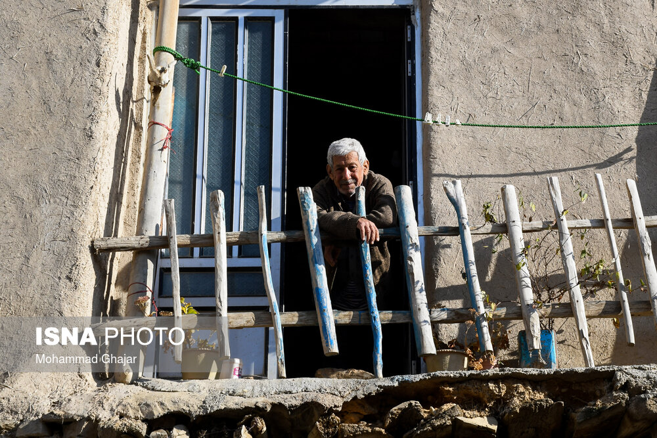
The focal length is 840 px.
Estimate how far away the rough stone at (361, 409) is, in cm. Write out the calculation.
Endpoints: (341, 421), (377, 409)
True span ≈ 18.4 cm
Span in the image = √((377 - 341)² + (421 - 409)²) = 38 px
Distance from the camera = focal length × true span / span in the image = 840 × 18.4 / 38 = 406.7 cm
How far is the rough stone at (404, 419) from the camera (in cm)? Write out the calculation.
Endpoints: (386, 431), (420, 404)
True span ≈ 21.1 cm
Span in the image = √((420 - 386)² + (431 - 404)²) = 43 px
Distance from the camera = focal length × true span / span in the image = 840 × 21.1 / 43 = 412.2 cm
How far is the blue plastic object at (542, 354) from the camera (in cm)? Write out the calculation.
Endpoints: (541, 329), (541, 368)
True span ≈ 20.6 cm
Span in the image = 368 - 329 = 39 px
Distance from the camera = focal length × true span / span in the image = 840 × 20.6 / 39 = 443.7 cm
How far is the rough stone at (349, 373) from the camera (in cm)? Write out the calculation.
Endpoints: (315, 372), (374, 375)
True span ≈ 30.5 cm
Span in the image = √((374 - 315)² + (375 - 372)²) = 59 px
Distance from the camera = focal length × true span / span in the image = 840 × 30.5 / 59 = 434.2 cm
